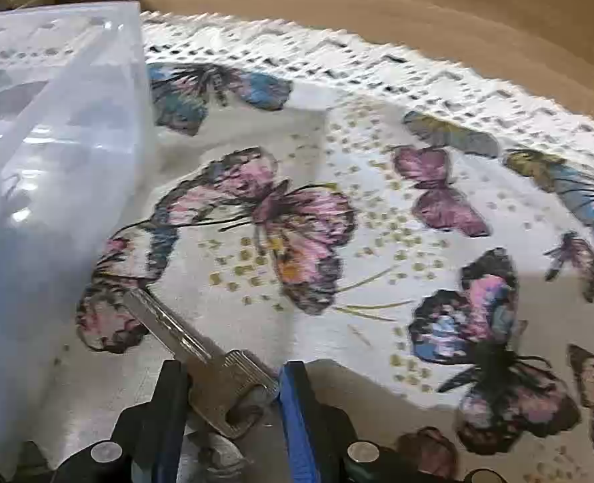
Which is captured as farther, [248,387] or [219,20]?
[219,20]

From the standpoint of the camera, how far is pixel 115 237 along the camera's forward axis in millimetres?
144

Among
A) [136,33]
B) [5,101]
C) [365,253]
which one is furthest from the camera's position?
[5,101]

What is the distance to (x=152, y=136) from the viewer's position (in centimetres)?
15.8

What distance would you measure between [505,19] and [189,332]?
0.931 ft

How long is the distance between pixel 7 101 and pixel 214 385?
19.5 cm

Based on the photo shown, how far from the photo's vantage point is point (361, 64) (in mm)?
204

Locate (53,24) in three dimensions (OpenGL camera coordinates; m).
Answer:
(-0.078, 0.076, -0.108)

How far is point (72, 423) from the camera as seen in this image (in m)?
0.103

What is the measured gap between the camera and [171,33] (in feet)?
0.650

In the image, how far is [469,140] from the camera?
0.201m

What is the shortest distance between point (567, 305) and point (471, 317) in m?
0.055

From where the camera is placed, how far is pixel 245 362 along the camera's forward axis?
0.125 m

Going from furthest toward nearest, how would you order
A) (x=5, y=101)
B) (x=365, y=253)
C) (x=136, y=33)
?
1. (x=5, y=101)
2. (x=365, y=253)
3. (x=136, y=33)

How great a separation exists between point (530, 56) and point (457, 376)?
248mm

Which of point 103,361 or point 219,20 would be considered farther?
point 219,20

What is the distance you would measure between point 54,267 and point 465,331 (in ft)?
0.505

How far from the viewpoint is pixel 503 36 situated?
0.800ft

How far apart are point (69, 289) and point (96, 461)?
8.0cm

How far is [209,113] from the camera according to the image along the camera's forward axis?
187mm

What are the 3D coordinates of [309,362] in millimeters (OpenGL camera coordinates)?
(5, -38, -128)

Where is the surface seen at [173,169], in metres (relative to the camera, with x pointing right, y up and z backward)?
(-0.051, 0.031, -0.166)

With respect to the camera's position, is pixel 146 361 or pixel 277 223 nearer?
pixel 146 361
